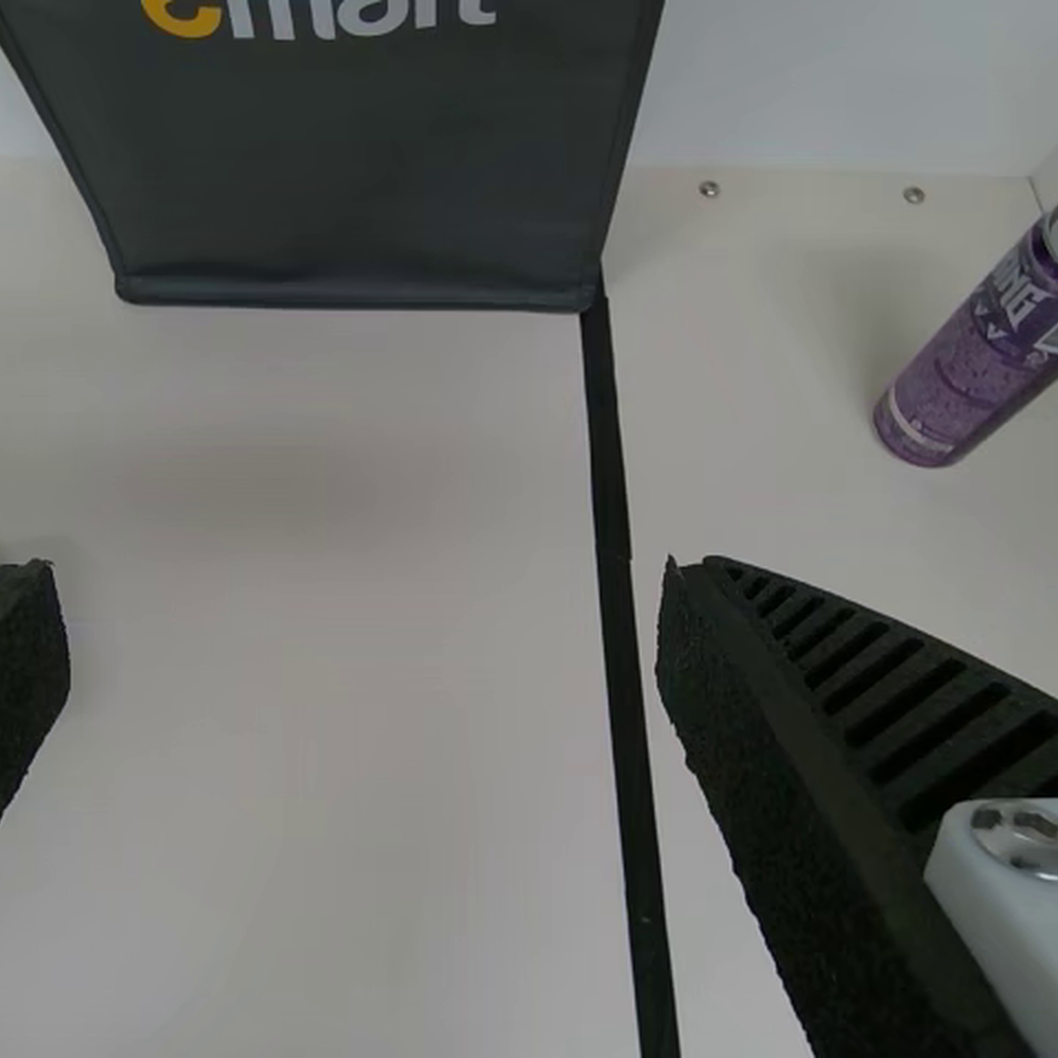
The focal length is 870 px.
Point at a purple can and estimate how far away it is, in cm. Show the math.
Pixel: (986, 366)
Opposite edges: (974, 288), (1055, 378)
Apparent size = sqrt((1055 - 974)^2 + (378 - 288)^2) = 121 px
Physical size: about 5.7 cm
Depth = focal length * physical size / apparent size = 870 * 5.7 / 121 = 41.0 cm
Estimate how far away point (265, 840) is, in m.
0.409
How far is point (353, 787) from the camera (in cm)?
42.0
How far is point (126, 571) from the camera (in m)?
0.466
